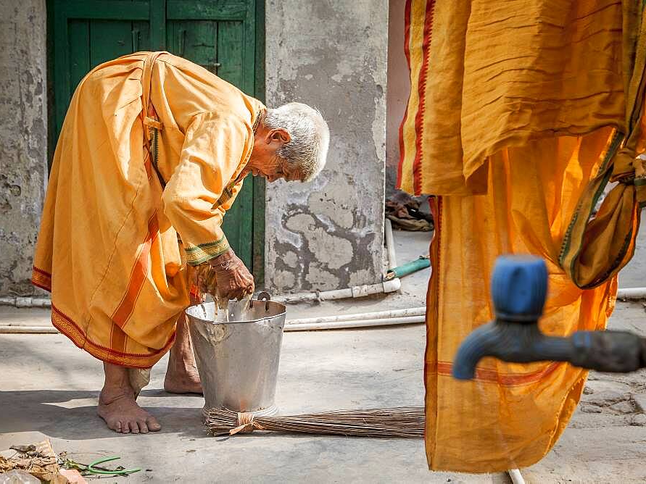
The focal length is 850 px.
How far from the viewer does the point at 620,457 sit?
3210 millimetres

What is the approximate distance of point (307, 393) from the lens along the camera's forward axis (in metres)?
4.14

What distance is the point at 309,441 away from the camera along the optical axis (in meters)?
3.49

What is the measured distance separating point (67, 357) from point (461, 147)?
332cm

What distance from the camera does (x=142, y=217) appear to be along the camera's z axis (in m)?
3.49

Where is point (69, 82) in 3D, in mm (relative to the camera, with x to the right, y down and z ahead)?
(-1758, -1107, 5855)

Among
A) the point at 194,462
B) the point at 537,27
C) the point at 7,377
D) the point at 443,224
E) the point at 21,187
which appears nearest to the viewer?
the point at 537,27

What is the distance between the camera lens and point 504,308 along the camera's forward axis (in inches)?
42.6

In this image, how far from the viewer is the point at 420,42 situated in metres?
2.17

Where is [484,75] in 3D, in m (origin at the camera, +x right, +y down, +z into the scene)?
(0.37, -0.38, 1.94)

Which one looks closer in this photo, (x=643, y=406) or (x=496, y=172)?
(x=496, y=172)

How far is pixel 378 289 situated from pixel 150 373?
2025 mm

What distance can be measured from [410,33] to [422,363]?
2732mm

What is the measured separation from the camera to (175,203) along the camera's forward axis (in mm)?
3043

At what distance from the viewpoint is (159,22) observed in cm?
573

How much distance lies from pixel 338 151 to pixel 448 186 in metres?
3.71

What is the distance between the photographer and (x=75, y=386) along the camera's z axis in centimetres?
426

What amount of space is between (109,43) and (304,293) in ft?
7.13

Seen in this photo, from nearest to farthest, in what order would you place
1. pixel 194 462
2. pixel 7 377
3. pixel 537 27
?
pixel 537 27 → pixel 194 462 → pixel 7 377

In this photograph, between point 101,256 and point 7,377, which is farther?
point 7,377

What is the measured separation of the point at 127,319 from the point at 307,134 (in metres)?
1.09

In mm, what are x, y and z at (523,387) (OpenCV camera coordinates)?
(529, 385, 2241)

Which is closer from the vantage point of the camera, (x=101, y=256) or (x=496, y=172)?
(x=496, y=172)
